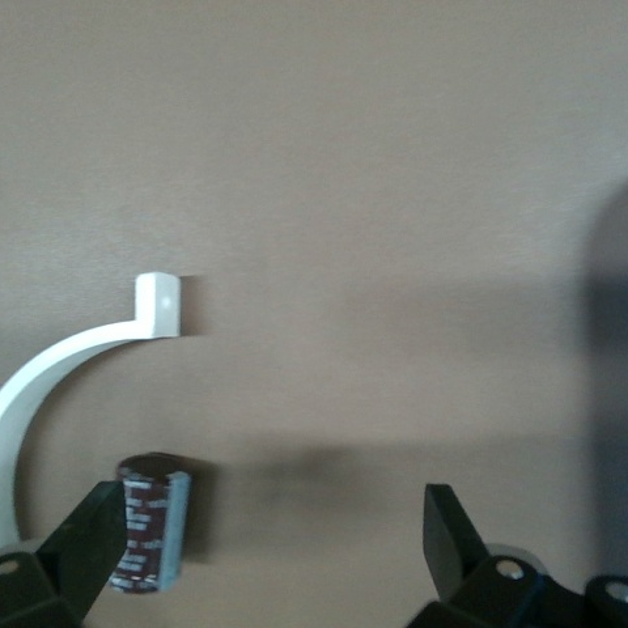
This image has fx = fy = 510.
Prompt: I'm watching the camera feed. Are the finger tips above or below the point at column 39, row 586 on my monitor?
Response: above

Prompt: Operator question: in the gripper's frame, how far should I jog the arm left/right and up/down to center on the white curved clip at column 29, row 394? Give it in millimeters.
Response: 103 left; 28 up

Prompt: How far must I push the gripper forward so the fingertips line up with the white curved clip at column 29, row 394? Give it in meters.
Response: 0.043

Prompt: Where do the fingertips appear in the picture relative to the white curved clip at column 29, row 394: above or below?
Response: below

